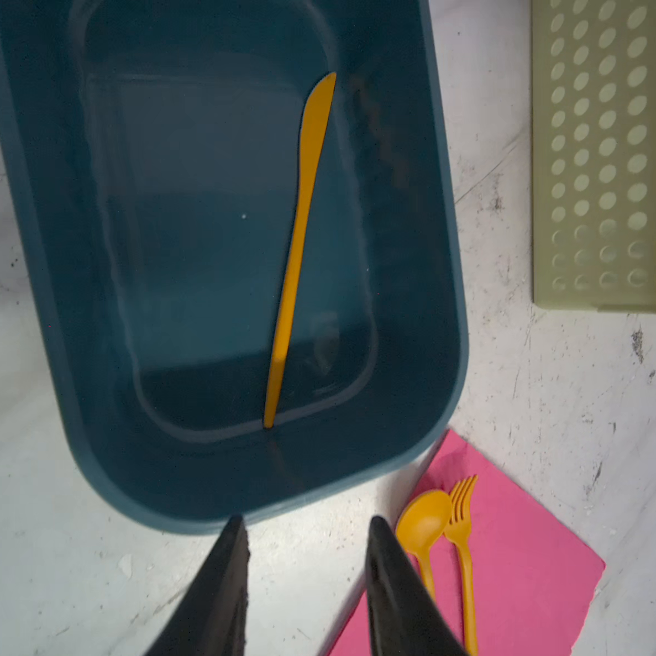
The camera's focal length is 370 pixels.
Q1. To bring the fork at (x=465, y=534) to the middle of the view, should the viewport pan right or left?
A1. right

Q2. If you scanned the image starting at its right edge, which would you reach last, the orange knife at (x=299, y=253) or the fork at (x=465, y=534)?
A2. the orange knife

